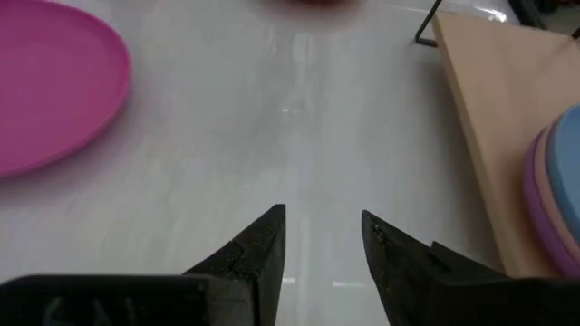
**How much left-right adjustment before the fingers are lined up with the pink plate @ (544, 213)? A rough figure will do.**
7 in to the right

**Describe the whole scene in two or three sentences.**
A dark two-fingered gripper is seen over a pale, shiny surface. A bright pink plate-like item is partly in view at the left, and a tan board-like piece is at the right with a stack of blue, peach and purple rounded items at the edge of the photo. A blurry reddish object is partly visible at the top.

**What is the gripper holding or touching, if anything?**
The gripper is open and isn't holding anything.

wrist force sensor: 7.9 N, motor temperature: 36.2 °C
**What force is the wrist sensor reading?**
7.9 N

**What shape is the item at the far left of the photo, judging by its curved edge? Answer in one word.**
Round

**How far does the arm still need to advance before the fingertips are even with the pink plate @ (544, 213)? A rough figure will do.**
4 in

